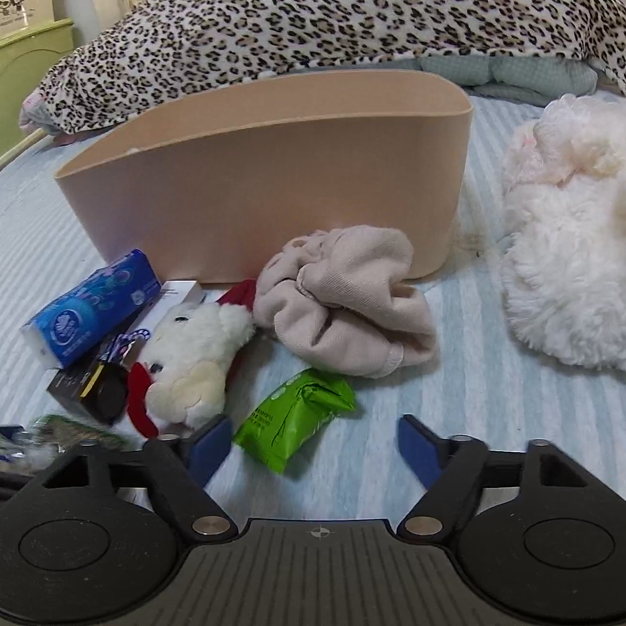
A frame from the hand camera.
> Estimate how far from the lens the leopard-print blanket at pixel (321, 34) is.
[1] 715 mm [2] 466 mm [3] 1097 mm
2
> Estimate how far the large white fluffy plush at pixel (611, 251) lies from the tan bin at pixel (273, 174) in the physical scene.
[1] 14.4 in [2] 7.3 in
2
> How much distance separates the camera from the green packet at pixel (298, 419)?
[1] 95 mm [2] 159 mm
2
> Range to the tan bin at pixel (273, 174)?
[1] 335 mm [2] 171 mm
2
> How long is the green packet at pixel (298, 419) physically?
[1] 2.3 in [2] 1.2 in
1
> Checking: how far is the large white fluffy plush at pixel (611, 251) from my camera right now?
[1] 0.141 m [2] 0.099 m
1
